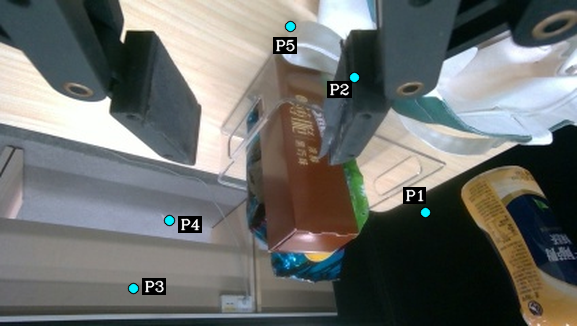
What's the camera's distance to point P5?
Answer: 0.9 feet
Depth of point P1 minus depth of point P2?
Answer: 4.4 feet
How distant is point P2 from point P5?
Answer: 0.8 feet
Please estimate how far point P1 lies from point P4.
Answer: 5.3 feet
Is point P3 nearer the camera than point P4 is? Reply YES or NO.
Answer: YES
